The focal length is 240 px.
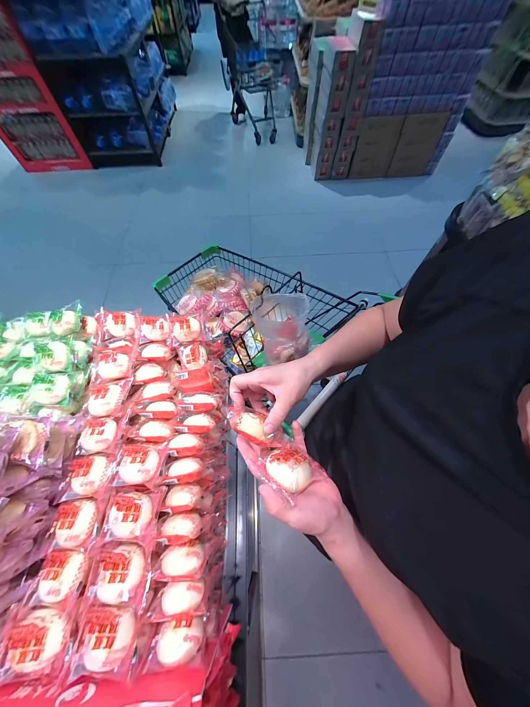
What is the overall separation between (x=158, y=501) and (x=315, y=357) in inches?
13.07

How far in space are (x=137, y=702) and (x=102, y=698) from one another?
0.039 meters

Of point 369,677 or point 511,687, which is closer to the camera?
point 511,687

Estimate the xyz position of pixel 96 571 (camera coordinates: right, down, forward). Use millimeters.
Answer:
(-236, 307, 335)

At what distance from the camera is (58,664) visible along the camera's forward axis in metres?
0.302

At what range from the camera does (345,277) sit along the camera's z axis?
2.151m

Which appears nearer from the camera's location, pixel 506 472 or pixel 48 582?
pixel 506 472

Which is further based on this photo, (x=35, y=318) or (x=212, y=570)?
(x=35, y=318)

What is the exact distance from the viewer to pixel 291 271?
7.160 ft

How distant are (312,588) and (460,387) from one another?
4.827 ft

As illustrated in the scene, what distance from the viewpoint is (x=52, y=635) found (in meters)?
0.293

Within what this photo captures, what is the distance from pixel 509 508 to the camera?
16.1 centimetres

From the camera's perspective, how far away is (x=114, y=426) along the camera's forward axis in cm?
41.6

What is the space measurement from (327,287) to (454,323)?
6.925 ft

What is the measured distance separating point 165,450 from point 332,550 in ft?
0.959

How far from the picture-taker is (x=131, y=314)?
53.9cm

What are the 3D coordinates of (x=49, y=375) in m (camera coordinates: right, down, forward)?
(-0.399, 0.041, 0.441)

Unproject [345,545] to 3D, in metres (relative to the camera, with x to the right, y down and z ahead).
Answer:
(0.099, 0.236, 0.292)

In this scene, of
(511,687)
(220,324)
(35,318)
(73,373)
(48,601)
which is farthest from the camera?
(220,324)

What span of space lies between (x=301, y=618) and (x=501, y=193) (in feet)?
6.677

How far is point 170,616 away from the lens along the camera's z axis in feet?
1.043

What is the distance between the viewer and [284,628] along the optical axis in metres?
1.050

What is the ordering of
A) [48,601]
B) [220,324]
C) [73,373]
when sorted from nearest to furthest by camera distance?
[48,601] < [73,373] < [220,324]
